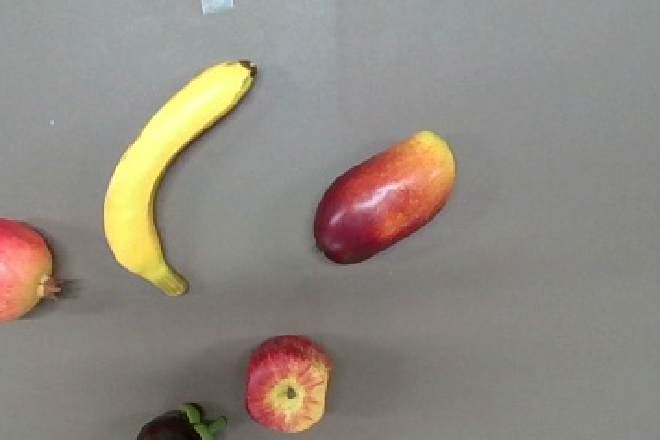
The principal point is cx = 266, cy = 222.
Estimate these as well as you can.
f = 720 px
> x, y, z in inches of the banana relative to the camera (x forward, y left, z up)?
20.6, 1.4, 3.8
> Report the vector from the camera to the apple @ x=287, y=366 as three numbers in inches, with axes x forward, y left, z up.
20.7, -0.6, -4.2
